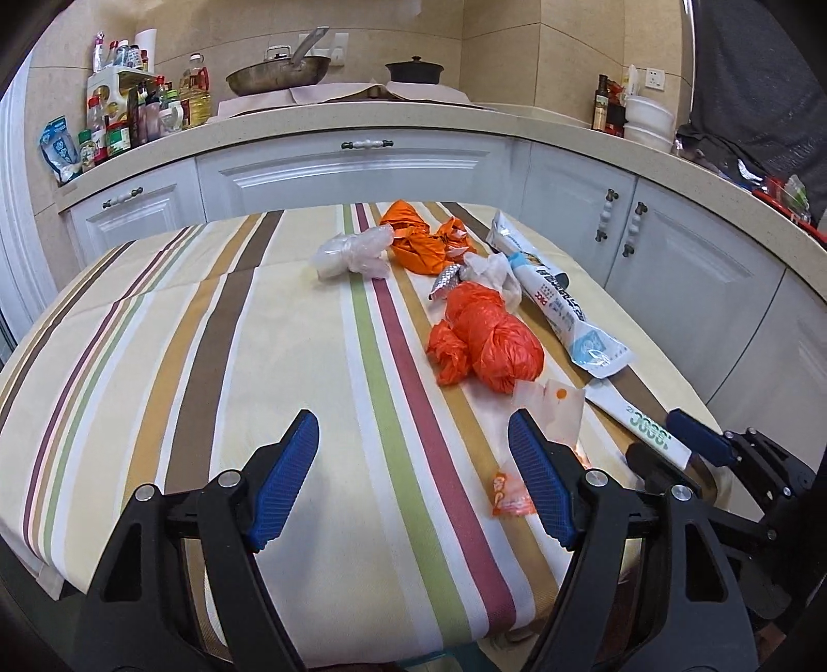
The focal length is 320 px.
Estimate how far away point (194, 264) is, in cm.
30.4
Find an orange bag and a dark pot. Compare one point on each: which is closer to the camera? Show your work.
Orange bag: pixel (478, 334), depth: about 17.0 cm
Dark pot: pixel (414, 71), depth: about 71.9 cm
Comparison: 17.0 < 71.9
Closer to the camera: orange bag
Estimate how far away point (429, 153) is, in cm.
68.0
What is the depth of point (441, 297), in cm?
23.3
